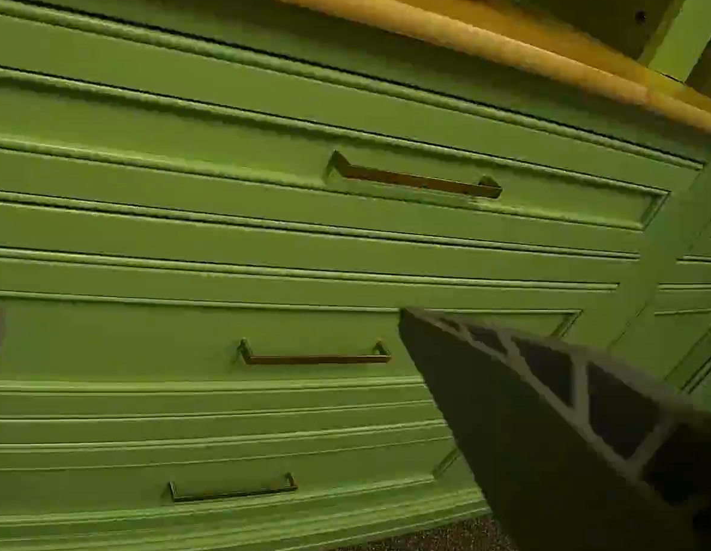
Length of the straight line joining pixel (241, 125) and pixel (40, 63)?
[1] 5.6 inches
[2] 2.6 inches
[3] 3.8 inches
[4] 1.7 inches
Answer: [1] 5.6 inches
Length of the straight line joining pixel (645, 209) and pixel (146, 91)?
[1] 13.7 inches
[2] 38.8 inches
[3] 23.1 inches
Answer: [3] 23.1 inches
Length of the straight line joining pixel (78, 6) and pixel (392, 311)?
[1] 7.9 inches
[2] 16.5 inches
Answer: [2] 16.5 inches
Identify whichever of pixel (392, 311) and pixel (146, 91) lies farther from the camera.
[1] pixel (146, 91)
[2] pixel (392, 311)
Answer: [2] pixel (392, 311)
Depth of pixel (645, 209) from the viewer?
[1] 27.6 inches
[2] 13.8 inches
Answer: [1] 27.6 inches
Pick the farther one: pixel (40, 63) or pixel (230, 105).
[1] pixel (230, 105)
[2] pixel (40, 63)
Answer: [1] pixel (230, 105)
